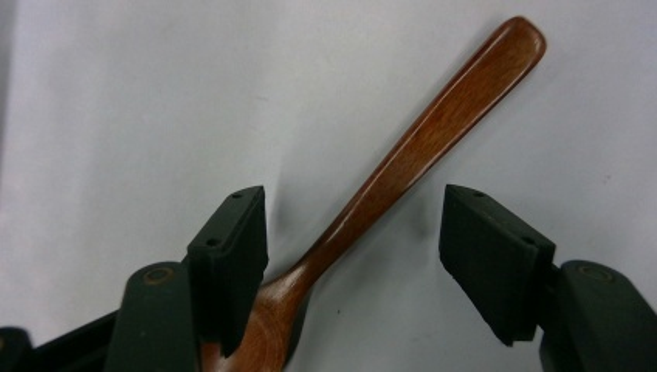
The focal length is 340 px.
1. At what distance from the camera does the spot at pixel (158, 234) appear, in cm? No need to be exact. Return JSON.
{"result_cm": 12}
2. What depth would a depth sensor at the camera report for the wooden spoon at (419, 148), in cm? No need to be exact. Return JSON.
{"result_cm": 11}
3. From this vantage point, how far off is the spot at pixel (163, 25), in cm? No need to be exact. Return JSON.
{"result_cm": 11}
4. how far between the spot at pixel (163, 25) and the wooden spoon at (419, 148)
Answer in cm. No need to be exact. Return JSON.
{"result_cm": 9}
